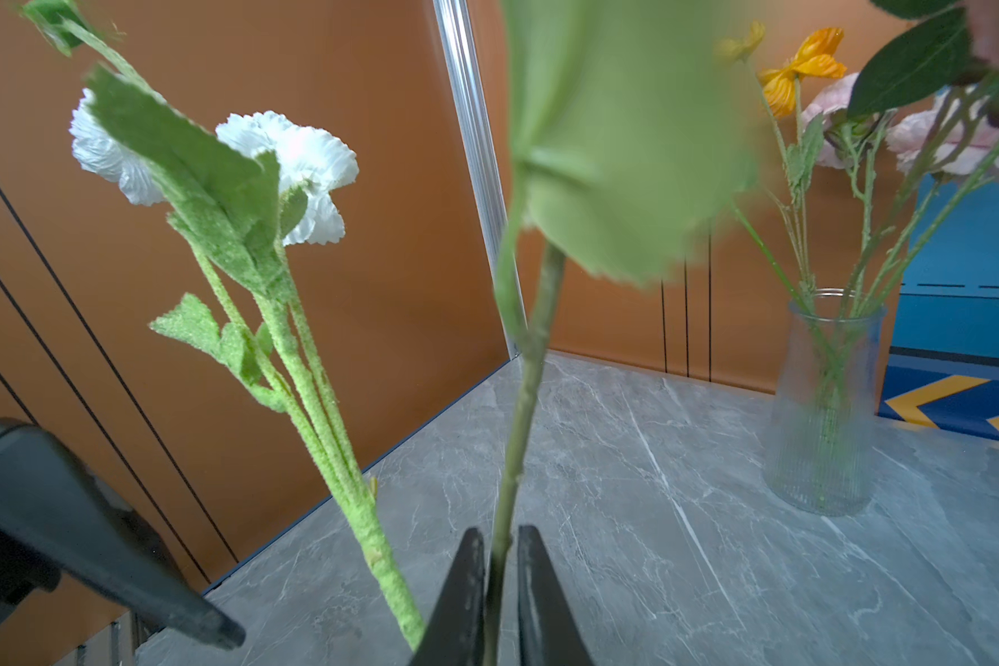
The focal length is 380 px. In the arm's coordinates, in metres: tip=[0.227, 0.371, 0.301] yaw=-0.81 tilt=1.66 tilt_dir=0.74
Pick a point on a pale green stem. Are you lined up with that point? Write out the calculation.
Pale green stem: at (511, 476)
Going straight down, the gripper lands at: (496, 544)
Error right in the image ~ 0.005 m
Error up in the image ~ 0.014 m
Image right, in the arm's axes = (cos(yaw), sin(yaw)) = (cos(-0.81), sin(-0.81)) = (0.689, -0.724)
Image up, in the arm's axes = (-sin(yaw), cos(yaw)) = (0.724, 0.689)
Move = error right * image right + error up * image up = 0.005 * (0.689, -0.724) + 0.014 * (0.724, 0.689) = (0.014, 0.006) m
New position = tip + move = (0.227, 0.371) + (0.014, 0.006) = (0.241, 0.377) m
Length of the move = sqrt(0.014**2 + 0.006**2) = 0.015 m
Lined up (within 0.02 m)? 0.015 < 0.02, so yes
